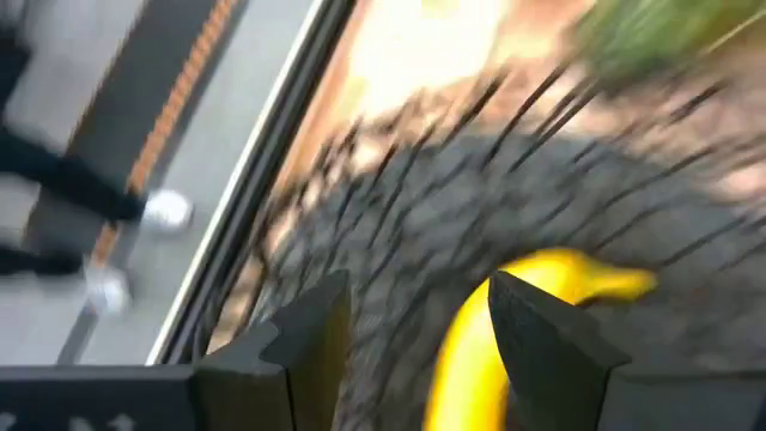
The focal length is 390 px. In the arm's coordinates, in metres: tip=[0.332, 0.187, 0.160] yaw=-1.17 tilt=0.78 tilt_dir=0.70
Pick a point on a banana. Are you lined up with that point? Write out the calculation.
Banana: at (480, 347)
Going straight down, the gripper lands at: (460, 326)
Gap right in the image ≈ 0.009 m
Gap up in the image ≈ -0.010 m
Image right, in the arm's axes = (cos(yaw), sin(yaw)) = (cos(-1.17), sin(-1.17)) = (0.390, -0.921)
Image up, in the arm's axes = (-sin(yaw), cos(yaw)) = (0.921, 0.390)
Move = gap right * image right + gap up * image up = 0.009 * (0.390, -0.921) + (-0.010) * (0.921, 0.390) = (-0.006, -0.012) m
Target = tip + move = (0.332, 0.187) + (-0.006, -0.012) = (0.326, 0.175) m
Length of the move = sqrt((-0.006)^2 + (-0.012)^2) = 0.013 m
Lined up (within 0.02 m)? 0.013 < 0.02, so yes
